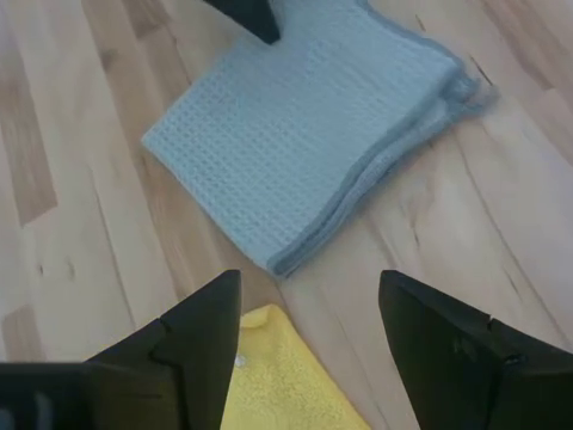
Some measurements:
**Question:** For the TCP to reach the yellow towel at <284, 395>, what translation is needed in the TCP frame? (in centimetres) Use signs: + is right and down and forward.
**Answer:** [-0.3, +15.2, +11.0]

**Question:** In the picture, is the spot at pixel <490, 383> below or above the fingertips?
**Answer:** below

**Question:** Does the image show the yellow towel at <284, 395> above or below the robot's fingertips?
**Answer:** below

